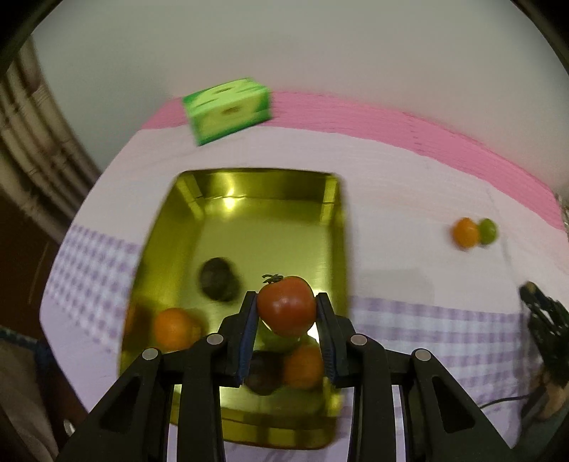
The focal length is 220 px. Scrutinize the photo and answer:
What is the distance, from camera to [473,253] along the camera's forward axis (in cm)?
20.3

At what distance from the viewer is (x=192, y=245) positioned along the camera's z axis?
0.218 m

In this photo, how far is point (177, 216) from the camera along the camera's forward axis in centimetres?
21.8

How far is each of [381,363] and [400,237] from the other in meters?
0.188

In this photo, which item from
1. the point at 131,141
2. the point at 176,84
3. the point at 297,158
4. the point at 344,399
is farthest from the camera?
the point at 176,84

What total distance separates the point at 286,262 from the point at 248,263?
37 mm

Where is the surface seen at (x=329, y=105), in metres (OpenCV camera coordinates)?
(0.081, -0.252, 0.351)

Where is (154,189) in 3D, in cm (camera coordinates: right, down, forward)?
(-18.5, -6.9, 26.3)

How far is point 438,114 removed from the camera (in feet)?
1.063

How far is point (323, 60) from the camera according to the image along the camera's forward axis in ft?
1.014

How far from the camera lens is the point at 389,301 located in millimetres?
185

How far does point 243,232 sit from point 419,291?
0.192m

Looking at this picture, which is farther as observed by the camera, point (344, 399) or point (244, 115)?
point (244, 115)

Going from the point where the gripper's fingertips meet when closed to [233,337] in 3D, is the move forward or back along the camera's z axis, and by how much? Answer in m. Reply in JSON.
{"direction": "back", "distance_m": 0.050}

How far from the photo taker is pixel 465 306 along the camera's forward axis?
0.174m

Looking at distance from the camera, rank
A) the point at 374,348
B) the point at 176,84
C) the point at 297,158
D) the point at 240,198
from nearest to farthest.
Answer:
the point at 374,348
the point at 240,198
the point at 297,158
the point at 176,84

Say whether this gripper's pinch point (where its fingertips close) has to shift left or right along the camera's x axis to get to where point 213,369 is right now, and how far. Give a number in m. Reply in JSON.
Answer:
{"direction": "left", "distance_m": 0.025}

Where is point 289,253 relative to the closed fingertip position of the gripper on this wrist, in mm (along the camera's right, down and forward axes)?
(4, -21, 81)

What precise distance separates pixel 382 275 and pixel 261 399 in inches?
6.34

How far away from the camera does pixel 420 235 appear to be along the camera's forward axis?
0.716ft

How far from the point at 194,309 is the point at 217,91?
31.4 centimetres

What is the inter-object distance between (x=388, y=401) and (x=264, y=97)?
364 millimetres

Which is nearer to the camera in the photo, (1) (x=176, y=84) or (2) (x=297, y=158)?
(2) (x=297, y=158)

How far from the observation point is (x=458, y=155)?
29.2 cm

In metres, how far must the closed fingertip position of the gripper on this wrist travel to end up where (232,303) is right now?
0.080

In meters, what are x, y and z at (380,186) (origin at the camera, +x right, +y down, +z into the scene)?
(0.119, -0.066, 0.252)

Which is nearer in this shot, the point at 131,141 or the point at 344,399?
the point at 344,399
